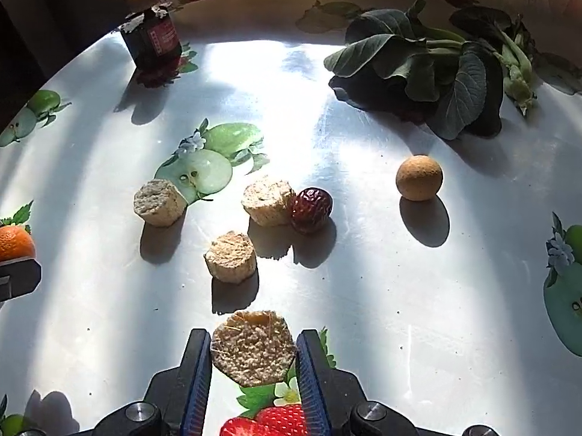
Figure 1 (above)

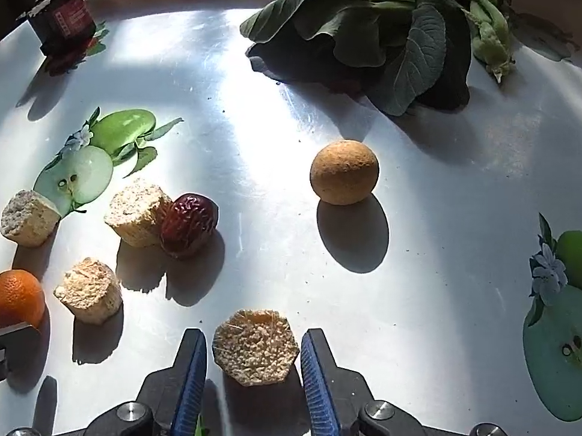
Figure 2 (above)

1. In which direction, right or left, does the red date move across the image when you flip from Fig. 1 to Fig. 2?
left
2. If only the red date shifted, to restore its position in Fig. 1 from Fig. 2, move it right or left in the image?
right
